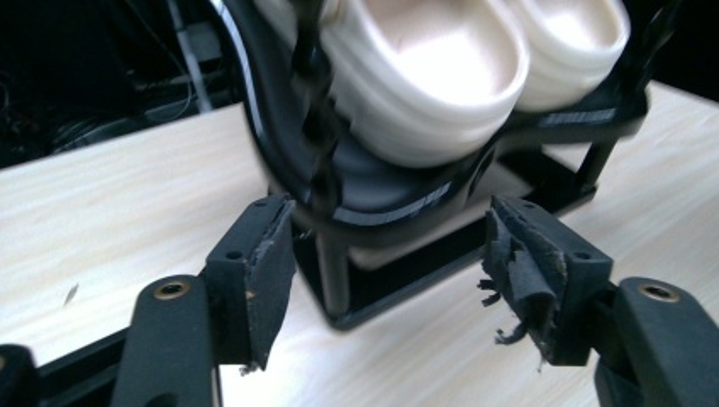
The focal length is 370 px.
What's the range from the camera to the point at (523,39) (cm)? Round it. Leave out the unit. 19
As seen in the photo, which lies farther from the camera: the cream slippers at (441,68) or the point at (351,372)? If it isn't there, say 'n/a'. point at (351,372)
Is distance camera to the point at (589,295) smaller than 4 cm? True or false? False
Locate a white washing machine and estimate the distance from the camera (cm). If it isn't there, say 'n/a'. n/a
